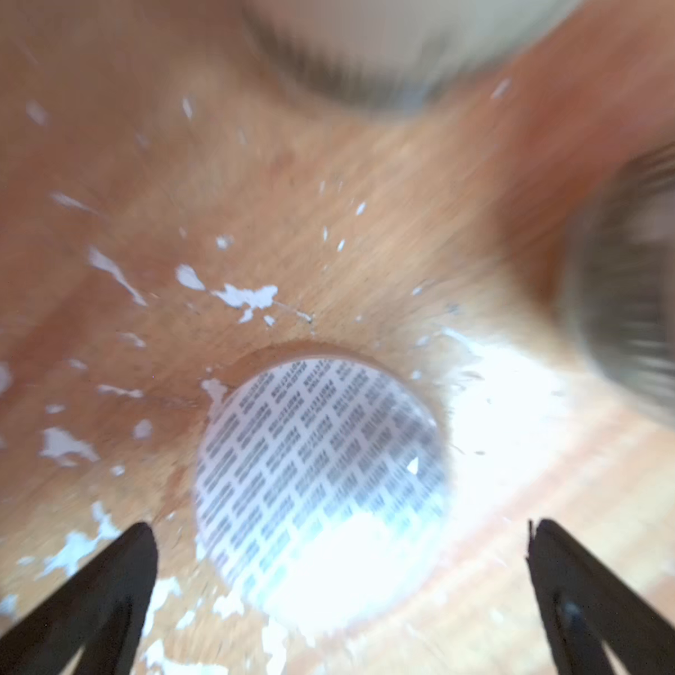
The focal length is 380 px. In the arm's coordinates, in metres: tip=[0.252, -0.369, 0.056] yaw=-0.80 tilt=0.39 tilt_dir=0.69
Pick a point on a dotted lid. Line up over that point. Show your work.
Dotted lid: pixel (318, 467)
Where the gripper would land: (335, 485)
Offset right in the picture ≈ -0.005 m
Offset up in the picture ≈ 0.006 m
Picture right, in the arm's axes = (cos(yaw), sin(yaw)) = (cos(-0.80), sin(-0.80)) = (0.697, -0.717)
Picture up, in the arm's axes = (-sin(yaw), cos(yaw)) = (0.717, 0.697)
Move = offset right × picture right + offset up × picture up = -0.005 × (0.697, -0.717) + 0.006 × (0.717, 0.697) = (0.001, 0.008) m
New position = tip + move = (0.252, -0.369) + (0.001, 0.008) = (0.253, -0.361) m
Distance to move = √(0.001² + 0.008²) = 0.008 m
Lined up before the move (within 0.02 m)? 0.008 < 0.02, so yes
